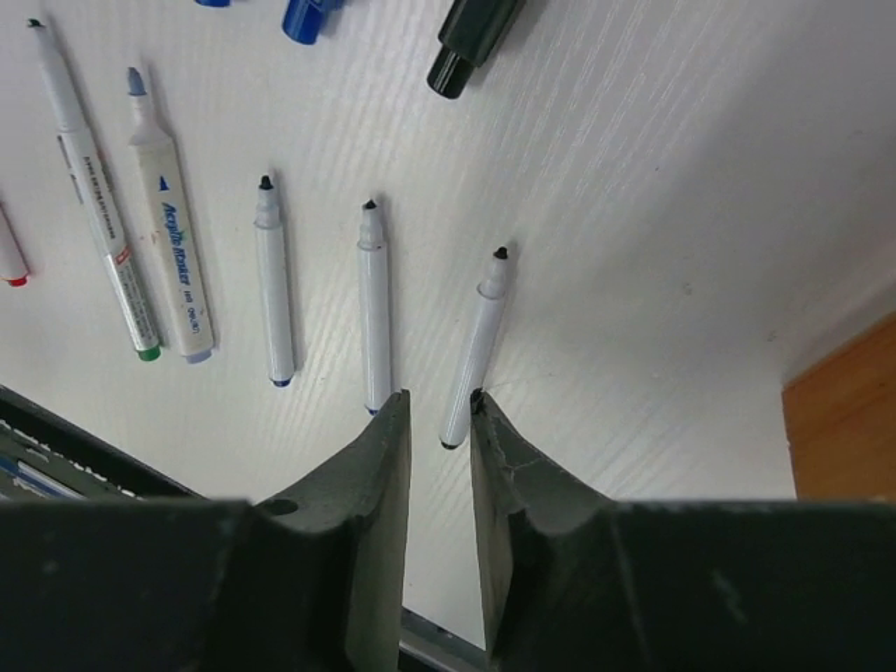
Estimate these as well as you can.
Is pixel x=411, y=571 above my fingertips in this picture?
No.
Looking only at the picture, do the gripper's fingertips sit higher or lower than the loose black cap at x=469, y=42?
The gripper's fingertips are lower in the picture.
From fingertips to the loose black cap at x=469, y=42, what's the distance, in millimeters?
Distance is 87 mm.
